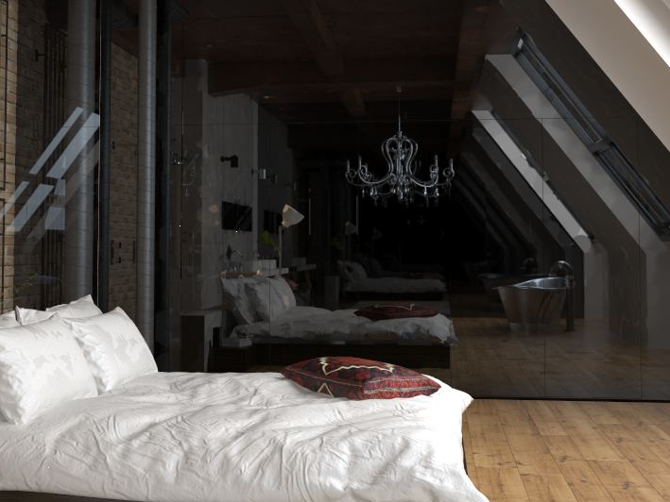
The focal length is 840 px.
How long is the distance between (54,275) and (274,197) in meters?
1.89

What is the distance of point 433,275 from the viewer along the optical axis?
607 cm

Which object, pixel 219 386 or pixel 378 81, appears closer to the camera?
pixel 219 386

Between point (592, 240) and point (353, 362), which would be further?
point (592, 240)

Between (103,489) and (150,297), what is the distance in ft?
10.5

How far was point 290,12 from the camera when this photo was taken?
20.3ft

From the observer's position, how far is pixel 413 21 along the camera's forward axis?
6.08 m

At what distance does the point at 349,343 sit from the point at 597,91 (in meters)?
2.55

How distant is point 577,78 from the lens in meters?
5.94

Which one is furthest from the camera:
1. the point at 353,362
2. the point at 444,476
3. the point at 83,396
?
the point at 353,362

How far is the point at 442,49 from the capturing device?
238 inches

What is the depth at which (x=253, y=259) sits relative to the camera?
6229 millimetres

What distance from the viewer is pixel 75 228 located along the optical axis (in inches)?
200

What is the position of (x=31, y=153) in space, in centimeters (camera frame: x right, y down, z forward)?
(-164, -53, 453)

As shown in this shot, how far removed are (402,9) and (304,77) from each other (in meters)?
0.87

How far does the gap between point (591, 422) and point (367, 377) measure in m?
2.09

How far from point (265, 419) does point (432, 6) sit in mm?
3814

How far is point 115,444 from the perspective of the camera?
10.1 ft

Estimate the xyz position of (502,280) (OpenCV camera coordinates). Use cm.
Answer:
(120, 21, 601)

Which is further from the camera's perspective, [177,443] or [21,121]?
[21,121]

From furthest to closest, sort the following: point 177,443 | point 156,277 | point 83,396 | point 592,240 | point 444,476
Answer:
point 156,277 → point 592,240 → point 83,396 → point 177,443 → point 444,476

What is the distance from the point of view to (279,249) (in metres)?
6.21

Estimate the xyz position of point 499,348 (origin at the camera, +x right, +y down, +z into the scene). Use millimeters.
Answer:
(1174, 696, 6015)
